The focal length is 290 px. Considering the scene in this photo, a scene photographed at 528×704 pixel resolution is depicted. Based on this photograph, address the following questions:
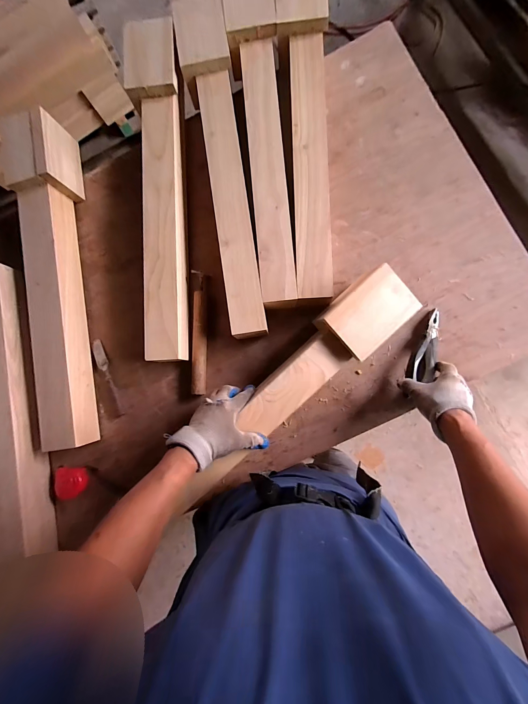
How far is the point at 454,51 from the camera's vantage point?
1656 mm

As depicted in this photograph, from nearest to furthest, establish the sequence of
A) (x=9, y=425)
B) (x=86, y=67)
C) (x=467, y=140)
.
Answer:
(x=9, y=425) < (x=86, y=67) < (x=467, y=140)

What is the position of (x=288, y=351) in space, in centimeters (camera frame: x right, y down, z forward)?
(5.5, 0.0, 65.6)

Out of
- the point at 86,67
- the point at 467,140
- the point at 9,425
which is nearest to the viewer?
the point at 9,425

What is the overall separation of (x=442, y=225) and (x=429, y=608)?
2.335ft

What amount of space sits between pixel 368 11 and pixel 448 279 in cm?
213.5

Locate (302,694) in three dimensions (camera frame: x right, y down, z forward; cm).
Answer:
(2.2, 19.2, 16.5)

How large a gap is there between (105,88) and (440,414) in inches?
73.13

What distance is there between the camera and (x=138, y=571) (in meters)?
0.378

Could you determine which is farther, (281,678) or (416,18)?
(416,18)

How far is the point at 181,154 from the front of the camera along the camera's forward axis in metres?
0.679

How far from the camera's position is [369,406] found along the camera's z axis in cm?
62.5

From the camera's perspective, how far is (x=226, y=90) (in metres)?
0.646

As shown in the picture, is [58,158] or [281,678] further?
[58,158]

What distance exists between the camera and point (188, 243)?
704 mm

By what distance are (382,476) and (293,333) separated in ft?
3.393

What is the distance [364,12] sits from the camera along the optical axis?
5.649 feet

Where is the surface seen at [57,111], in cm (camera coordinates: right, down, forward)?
(-92.7, -107.8, 132.2)

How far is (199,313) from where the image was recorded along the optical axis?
662mm

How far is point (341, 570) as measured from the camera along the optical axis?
25.3 centimetres

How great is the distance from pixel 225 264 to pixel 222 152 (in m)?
0.248

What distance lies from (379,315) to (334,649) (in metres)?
0.469

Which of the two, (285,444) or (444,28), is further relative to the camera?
(444,28)
